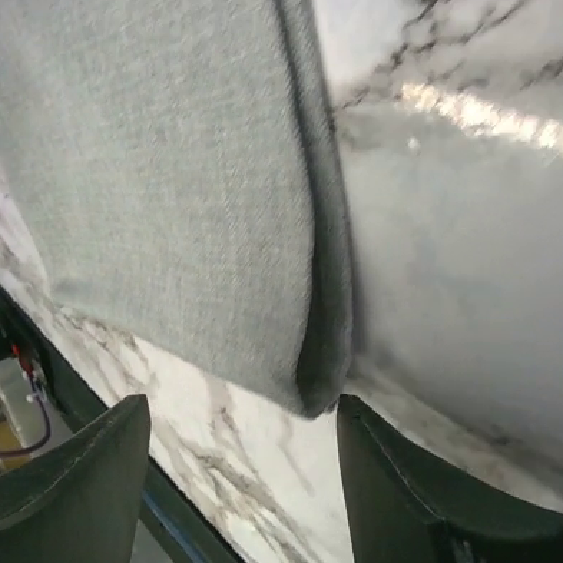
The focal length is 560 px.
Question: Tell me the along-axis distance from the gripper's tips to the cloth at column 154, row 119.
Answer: 9.4cm

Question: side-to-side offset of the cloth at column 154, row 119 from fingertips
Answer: left 3.0cm

